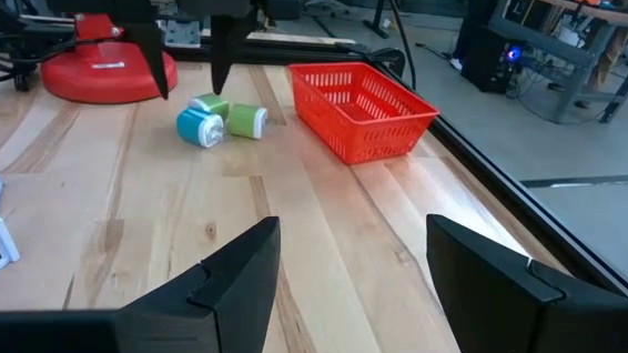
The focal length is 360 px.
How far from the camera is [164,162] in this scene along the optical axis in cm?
33.7

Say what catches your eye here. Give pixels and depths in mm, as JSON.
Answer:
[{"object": "blue plug", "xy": [201, 127], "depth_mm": 350}]

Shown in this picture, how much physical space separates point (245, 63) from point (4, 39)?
0.295m

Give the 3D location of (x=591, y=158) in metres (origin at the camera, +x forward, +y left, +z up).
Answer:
(2.382, -1.899, 0.125)

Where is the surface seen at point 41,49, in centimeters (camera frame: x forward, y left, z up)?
(43.5, 32.3, 15.1)

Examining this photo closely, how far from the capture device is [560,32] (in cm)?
313.7

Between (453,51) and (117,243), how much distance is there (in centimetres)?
389.5

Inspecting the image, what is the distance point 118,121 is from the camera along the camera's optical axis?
385 mm

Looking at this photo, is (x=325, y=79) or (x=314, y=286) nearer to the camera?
(x=314, y=286)

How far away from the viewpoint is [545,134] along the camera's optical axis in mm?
2606

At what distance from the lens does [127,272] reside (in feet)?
0.776

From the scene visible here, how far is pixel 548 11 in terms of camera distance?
3136mm

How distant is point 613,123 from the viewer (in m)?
2.952

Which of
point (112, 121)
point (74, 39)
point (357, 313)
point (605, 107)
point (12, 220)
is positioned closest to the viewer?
point (357, 313)

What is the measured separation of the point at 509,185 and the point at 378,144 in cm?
13.6

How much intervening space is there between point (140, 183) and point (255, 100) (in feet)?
0.673

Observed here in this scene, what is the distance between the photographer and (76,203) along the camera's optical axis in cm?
28.0

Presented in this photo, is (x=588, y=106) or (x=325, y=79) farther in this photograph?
(x=588, y=106)
